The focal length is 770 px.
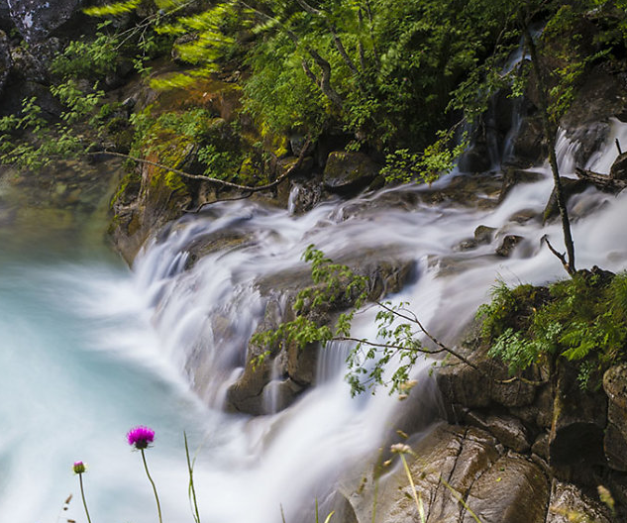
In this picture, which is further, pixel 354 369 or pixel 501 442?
pixel 354 369

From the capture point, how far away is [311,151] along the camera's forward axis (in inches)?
333

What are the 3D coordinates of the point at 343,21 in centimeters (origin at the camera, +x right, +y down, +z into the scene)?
(18, -143, 452)

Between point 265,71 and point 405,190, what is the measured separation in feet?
6.93

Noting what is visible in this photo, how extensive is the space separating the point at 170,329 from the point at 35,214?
4.23m

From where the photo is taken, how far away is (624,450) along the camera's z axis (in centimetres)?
415

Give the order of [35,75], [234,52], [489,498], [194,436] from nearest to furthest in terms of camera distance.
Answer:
[489,498], [194,436], [234,52], [35,75]

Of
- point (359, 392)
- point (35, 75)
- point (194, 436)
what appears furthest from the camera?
point (35, 75)

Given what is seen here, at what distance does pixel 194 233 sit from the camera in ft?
27.8

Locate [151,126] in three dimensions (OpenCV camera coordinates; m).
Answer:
(-2.20, -1.83, 10.19)

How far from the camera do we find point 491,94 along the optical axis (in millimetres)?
7612

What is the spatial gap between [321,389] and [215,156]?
4.05 m

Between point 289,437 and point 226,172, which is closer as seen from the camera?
point 289,437

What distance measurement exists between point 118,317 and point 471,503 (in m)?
4.96

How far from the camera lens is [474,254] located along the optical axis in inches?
246

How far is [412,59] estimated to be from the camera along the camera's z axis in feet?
24.3

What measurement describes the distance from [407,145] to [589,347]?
13.5 feet

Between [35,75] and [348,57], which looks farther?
[35,75]

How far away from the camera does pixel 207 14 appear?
619cm

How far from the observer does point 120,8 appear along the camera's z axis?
19.8ft

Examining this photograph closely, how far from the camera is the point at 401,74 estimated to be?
767cm

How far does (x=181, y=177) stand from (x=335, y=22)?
4637mm

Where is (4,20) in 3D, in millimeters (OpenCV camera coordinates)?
(-5704, -4448, 13624)
